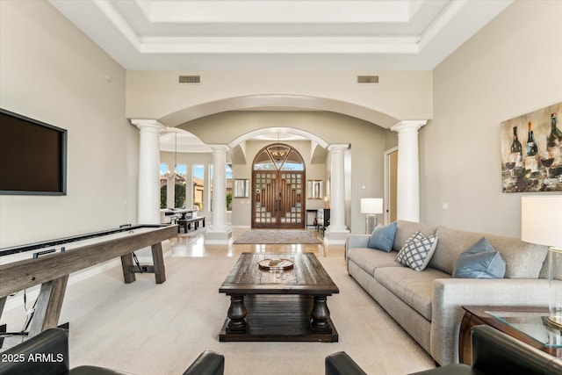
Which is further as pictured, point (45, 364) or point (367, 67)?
point (367, 67)

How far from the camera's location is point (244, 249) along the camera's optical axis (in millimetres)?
6855

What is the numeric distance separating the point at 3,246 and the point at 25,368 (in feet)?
8.51

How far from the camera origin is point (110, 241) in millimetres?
2867

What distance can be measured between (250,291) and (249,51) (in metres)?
3.81

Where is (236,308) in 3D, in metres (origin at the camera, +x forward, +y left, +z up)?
(2.48, 0.37, -1.02)

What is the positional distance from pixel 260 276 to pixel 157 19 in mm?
3943

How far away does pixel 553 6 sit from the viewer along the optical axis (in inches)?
118

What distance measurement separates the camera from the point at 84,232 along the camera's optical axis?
14.0 feet

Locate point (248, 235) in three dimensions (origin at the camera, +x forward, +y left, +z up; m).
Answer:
(9.19, 1.00, -1.50)

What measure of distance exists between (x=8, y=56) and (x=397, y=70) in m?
5.55

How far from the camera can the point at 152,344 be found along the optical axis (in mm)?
2387

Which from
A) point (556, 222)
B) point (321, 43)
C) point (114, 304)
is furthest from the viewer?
point (321, 43)

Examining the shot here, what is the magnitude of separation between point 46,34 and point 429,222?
6380mm

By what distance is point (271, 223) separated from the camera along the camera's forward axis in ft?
39.3

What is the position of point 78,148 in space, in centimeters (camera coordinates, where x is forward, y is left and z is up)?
(417, 286, 55)

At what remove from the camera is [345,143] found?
306 inches

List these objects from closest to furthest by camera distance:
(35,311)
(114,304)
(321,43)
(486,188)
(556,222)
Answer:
(556,222)
(35,311)
(114,304)
(486,188)
(321,43)

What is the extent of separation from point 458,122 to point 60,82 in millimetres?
5698

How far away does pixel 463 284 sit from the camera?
201cm

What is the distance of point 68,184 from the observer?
3.94 m

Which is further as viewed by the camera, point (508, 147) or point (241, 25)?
point (241, 25)

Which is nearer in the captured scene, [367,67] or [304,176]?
[367,67]
